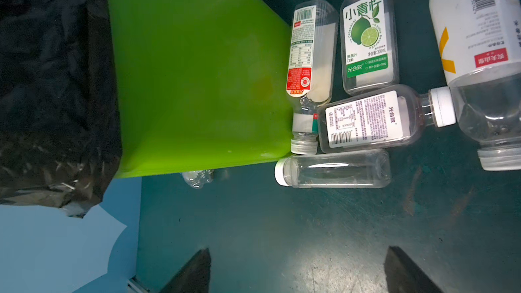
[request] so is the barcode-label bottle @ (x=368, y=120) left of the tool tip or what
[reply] No.
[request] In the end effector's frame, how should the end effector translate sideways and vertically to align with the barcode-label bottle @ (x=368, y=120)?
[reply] Right 0.096 meters / down 0.023 meters.
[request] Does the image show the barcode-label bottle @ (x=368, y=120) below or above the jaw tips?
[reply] Above.
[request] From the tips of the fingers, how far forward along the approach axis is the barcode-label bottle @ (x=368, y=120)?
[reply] About 0.188 meters.
